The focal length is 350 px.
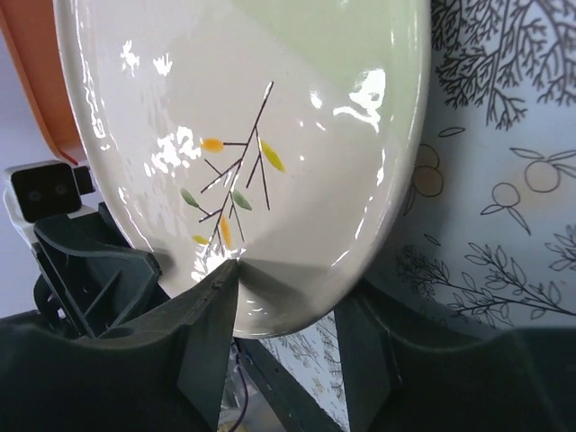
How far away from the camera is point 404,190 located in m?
0.085

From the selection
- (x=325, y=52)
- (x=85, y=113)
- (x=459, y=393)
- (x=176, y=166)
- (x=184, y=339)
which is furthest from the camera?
(x=85, y=113)

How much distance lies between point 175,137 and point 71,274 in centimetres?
13.1

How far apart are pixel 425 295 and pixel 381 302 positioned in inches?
1.04

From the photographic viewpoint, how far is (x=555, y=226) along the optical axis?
0.230 ft

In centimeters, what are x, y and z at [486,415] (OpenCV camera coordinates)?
(2.2, 2.2, 3.9)

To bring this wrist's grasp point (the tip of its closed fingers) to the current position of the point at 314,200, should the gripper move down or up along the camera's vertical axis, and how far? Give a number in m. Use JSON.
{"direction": "up", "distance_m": 0.026}

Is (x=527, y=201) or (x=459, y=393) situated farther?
(x=527, y=201)

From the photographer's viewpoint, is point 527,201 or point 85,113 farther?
point 85,113

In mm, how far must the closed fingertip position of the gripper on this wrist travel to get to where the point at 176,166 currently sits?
79

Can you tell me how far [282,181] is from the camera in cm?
12.7

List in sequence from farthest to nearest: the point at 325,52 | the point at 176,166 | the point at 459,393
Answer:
1. the point at 176,166
2. the point at 325,52
3. the point at 459,393

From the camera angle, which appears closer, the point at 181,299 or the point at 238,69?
the point at 181,299

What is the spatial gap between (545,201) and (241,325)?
120 mm

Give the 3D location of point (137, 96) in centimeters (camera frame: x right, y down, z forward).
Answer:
(-8.1, -6.6, 18.9)

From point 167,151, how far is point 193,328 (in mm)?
127

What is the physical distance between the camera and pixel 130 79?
0.615ft

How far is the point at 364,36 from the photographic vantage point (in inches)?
3.34

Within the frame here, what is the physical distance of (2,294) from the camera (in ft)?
2.525

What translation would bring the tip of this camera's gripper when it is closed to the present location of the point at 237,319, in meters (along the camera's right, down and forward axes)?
(-0.021, 0.025, 0.007)

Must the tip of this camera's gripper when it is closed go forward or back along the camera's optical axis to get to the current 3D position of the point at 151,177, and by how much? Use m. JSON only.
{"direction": "forward", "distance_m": 0.049}

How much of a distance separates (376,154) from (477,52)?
0.031 meters

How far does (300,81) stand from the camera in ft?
0.357

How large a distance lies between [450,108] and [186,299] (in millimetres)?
83

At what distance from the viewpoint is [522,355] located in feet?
0.108

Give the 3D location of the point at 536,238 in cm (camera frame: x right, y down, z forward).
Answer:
(5.3, 0.4, 7.4)

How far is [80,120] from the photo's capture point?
221 mm
